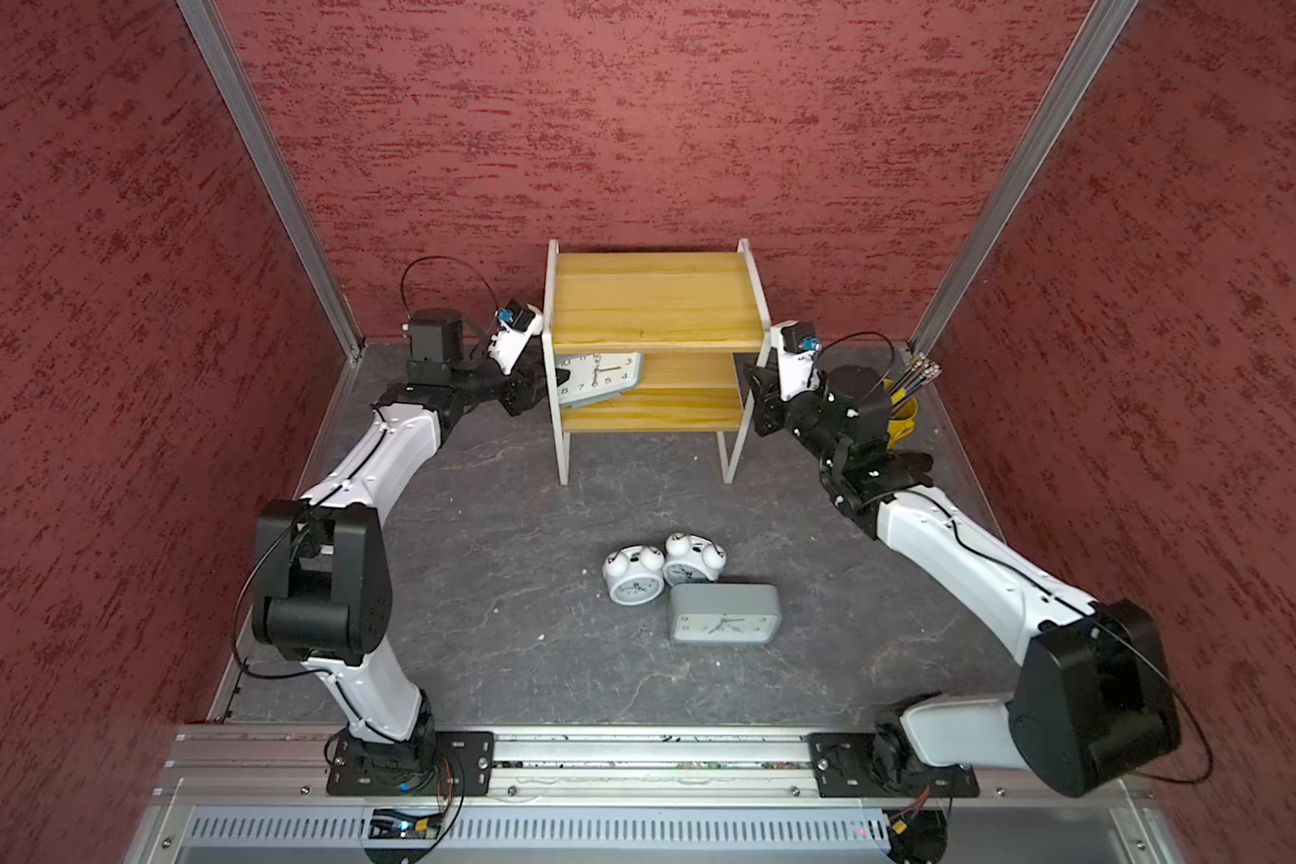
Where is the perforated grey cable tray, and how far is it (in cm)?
(859, 826), 72.0 cm
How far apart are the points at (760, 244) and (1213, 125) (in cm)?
58.1
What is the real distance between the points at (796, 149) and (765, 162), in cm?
5.0
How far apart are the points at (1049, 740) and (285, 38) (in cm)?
114.8
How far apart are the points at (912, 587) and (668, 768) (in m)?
0.455
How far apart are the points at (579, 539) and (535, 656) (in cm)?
19.0
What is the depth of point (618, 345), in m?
0.769
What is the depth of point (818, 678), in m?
0.828
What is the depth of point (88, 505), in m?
0.636
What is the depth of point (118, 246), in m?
0.674
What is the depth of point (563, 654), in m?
0.843
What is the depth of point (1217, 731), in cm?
66.0
